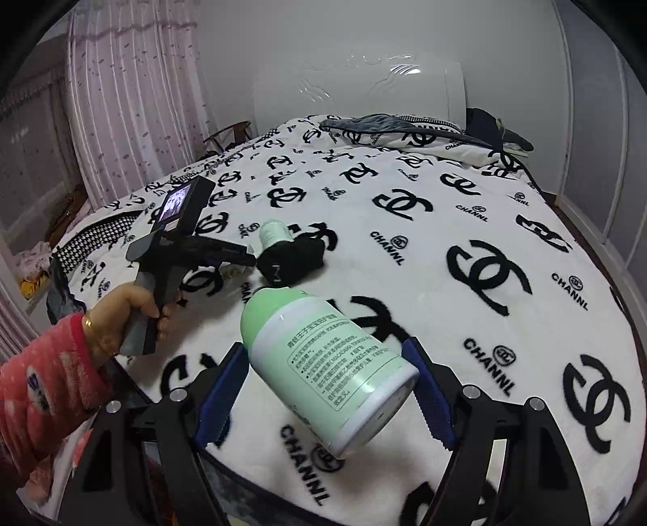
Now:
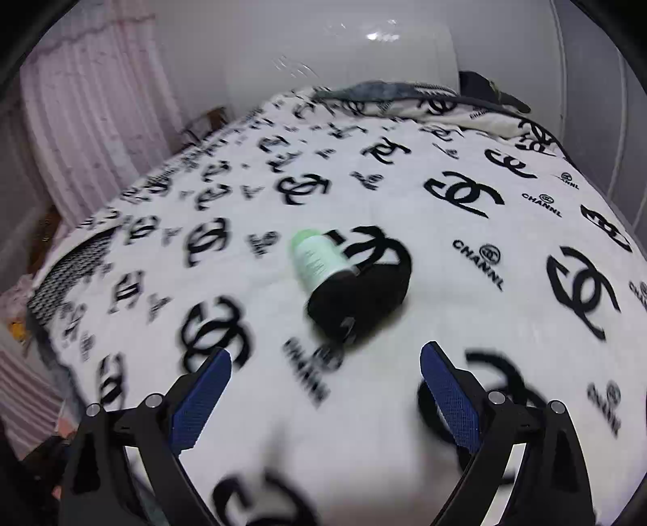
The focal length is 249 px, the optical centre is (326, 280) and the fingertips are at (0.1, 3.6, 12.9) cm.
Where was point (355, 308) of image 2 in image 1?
[283, 261]
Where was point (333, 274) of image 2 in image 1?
[277, 242]
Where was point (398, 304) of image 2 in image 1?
[319, 267]
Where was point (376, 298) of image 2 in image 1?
[295, 256]
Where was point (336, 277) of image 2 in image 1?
[278, 243]
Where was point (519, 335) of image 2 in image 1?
[403, 294]
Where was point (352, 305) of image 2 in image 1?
[282, 259]
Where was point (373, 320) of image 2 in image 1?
[300, 274]
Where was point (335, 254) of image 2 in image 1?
[284, 232]
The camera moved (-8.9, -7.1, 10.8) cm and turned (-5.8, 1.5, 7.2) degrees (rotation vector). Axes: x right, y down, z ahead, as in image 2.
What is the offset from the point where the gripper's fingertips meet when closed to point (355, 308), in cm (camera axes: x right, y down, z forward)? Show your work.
Same point in image 1: (283, 261)
Lens distortion: small
Corrected for the turn = (283, 261) rotated by (5.8, -1.5, -7.2) degrees = (272, 241)
Parallax in x = 272 - 355 = -83 px
Pixels from centre = 272 - 326 = -54 px
Depth = (focal length * move right - pixels from centre * move ahead) / parallax = (249 * (-8.9) - (-54) * 10.8) / (-83) = (-2216.1 - (-583.2)) / (-83) = -1632.9 / (-83) = 19.7 cm
Right of the camera = (x - centre x) * depth / focal length = (355 - 326) * 19.7 / 249 = 2.3 cm
Down from the camera = (y - centre y) * depth / focal length = (308 - 280) * 19.7 / 249 = 2.2 cm
Offset = (right, down, depth) - fingertips = (2.3, 2.2, 19.7) - (0.1, 3.6, 12.9) = (2.2, -1.4, 6.8) cm
Would the fingertips close on that exact spot? no
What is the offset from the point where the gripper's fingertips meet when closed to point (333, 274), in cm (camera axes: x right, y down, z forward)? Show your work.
Same point in image 1: (277, 242)
Lens distortion: small
Corrected for the turn = (277, 242) rotated by (5.8, -1.5, -7.2) degrees = (263, 223)
Parallax in x = 263 - 333 = -70 px
Pixels from centre = 263 - 326 = -63 px
Depth = (focal length * move right - pixels from centre * move ahead) / parallax = (249 * (-8.9) - (-63) * 10.8) / (-70) = (-2216.1 - (-680.4)) / (-70) = -1535.7 / (-70) = 21.9 cm
Right of the camera = (x - centre x) * depth / focal length = (333 - 326) * 21.9 / 249 = 0.6 cm
Down from the camera = (y - centre y) * depth / focal length = (274 - 280) * 21.9 / 249 = -0.5 cm
Offset = (right, down, depth) - fingertips = (0.6, -0.5, 21.9) - (0.1, 3.6, 12.9) = (0.5, -4.1, 9.0) cm
Would the fingertips close on that exact spot? no
